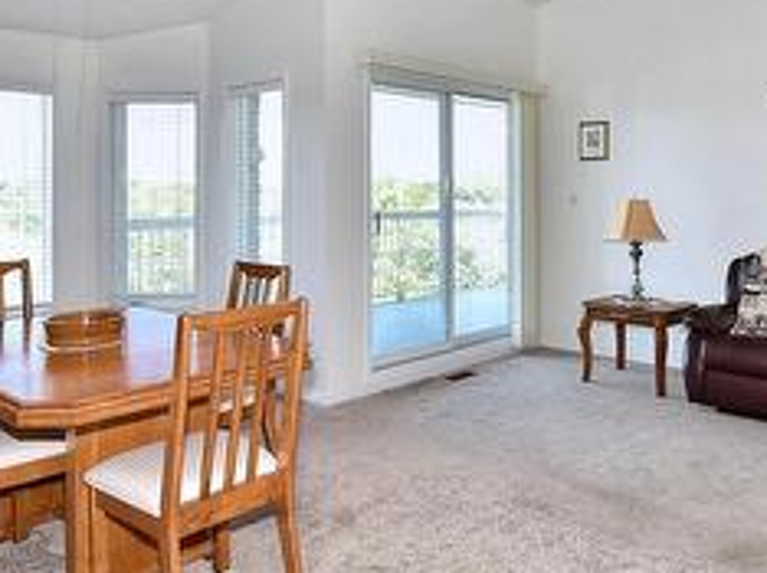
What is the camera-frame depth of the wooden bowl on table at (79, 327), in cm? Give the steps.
Edge pixels: (43, 332), (124, 325)
Real size across the view ≈ 28.2 cm
Size in the image = √((124 - 43)² + (332 - 325)²) = 81 px
Focal length ≈ 790 px
Depth = focal length × real size / size in the image = 790 × 28.2 / 81 = 275.0 cm
